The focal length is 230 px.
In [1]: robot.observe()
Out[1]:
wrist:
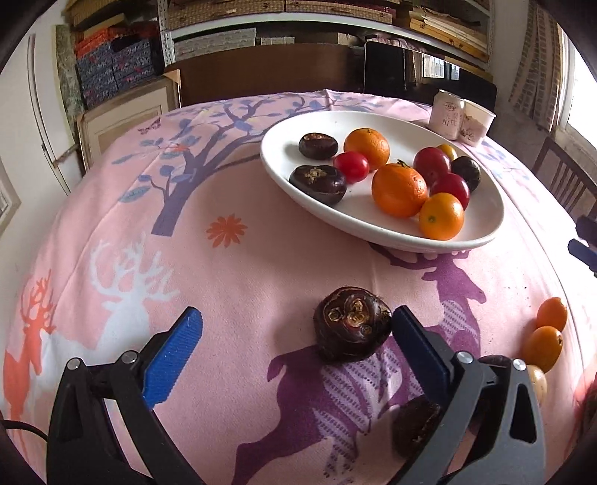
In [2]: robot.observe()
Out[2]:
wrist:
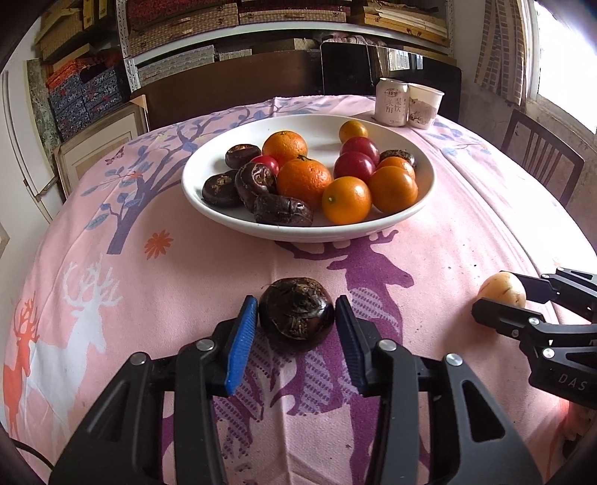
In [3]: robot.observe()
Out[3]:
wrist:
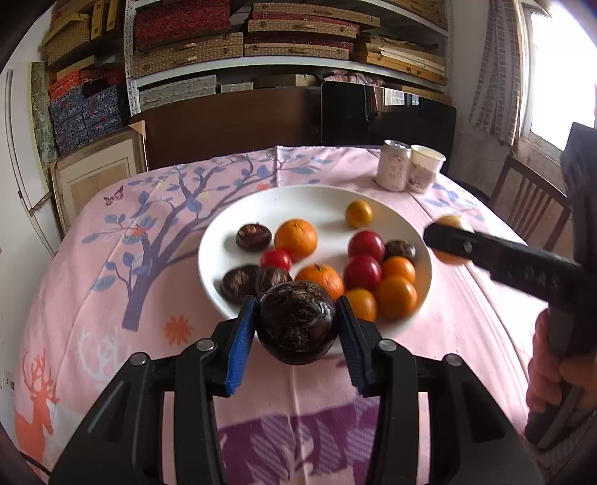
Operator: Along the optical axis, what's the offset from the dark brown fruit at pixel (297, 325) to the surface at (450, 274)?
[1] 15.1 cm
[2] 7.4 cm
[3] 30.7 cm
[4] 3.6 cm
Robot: 1
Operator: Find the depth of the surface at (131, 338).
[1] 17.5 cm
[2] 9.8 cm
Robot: 1
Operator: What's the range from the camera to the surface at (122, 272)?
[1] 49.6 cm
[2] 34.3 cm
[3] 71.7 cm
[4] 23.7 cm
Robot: 4
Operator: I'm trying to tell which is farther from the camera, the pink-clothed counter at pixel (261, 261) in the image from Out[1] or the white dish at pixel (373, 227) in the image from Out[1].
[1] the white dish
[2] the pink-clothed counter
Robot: 2
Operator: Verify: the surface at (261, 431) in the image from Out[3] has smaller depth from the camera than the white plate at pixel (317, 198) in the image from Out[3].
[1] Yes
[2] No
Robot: 1
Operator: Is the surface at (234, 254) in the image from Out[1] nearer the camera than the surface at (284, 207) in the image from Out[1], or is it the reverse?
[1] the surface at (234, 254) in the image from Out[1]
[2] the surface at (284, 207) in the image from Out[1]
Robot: 1
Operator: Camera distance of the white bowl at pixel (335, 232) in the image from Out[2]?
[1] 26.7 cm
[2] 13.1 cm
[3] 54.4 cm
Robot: 2
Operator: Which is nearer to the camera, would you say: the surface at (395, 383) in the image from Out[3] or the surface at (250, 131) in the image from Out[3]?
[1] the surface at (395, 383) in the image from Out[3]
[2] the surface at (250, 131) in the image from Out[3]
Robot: 1
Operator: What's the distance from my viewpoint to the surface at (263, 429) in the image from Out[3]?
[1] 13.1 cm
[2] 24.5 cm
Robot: 1
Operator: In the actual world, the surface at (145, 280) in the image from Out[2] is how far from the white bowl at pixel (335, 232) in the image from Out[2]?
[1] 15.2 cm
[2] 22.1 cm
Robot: 1
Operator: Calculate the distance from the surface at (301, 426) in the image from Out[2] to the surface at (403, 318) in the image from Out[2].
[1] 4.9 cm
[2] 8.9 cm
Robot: 2
